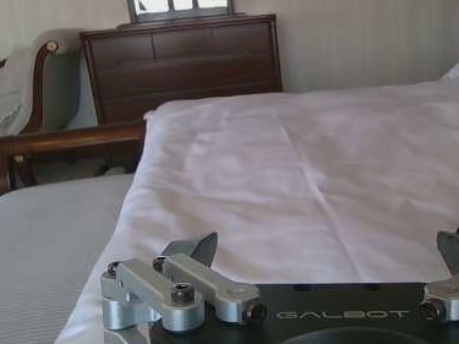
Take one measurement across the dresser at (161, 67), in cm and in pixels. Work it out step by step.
True size ≈ 112.2 cm
Opposite edges: (91, 79), (277, 48)
Apparent size = √((277 - 91)² + (79 - 48)²) = 189 px
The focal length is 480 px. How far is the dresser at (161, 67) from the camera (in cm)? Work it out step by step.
Distance = focal length × true size / apparent size = 480 × 112.2 / 189 = 285.0 cm
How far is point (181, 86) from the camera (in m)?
2.933
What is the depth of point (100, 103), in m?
2.882
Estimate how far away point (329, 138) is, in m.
0.973
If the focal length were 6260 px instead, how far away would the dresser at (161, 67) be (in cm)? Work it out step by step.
Distance = focal length × true size / apparent size = 6260 × 112.2 / 189 = 3716.3 cm
